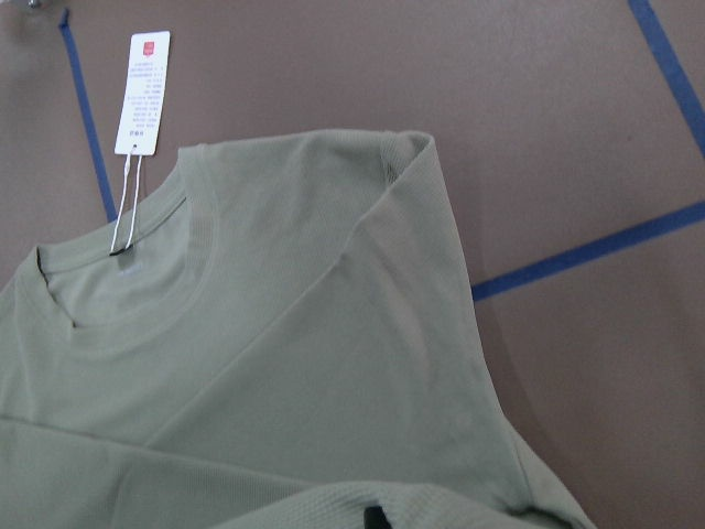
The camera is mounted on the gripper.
Question: Need depth of the spot at pixel x=77, y=378 from the camera. (Unit: millimeters)
Answer: 408

Question: Distance from camera to the spot at pixel x=409, y=158: does it exceed 200 mm? Write 1 for yes and 0 for no.
Answer: 1

Question: Estimate how far the spot at pixel x=117, y=374 lies from the spot at pixel x=409, y=158 in the physical scene. (Unit: millimeters)
Answer: 275

Question: Give me the range from the camera to the spot at pixel x=99, y=267. (Unit: millimeters)
Answer: 417

Question: Looking at this photo, what's the depth of the spot at pixel x=140, y=133? (Unit: millimeters)
Answer: 415

